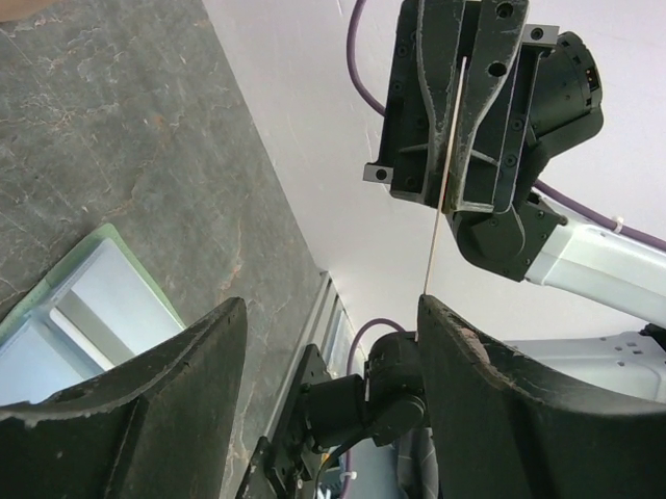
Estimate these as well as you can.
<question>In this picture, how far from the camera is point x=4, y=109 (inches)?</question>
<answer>9.2</answer>
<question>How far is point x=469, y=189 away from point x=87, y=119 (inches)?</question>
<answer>9.7</answer>
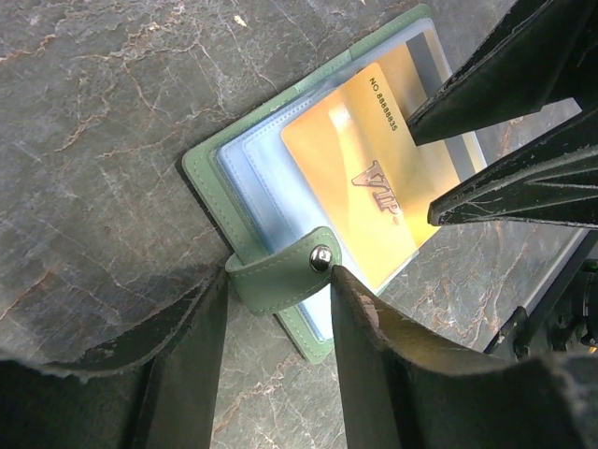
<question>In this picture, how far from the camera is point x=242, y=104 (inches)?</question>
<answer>6.2</answer>
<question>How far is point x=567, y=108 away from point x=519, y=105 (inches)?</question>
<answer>7.8</answer>
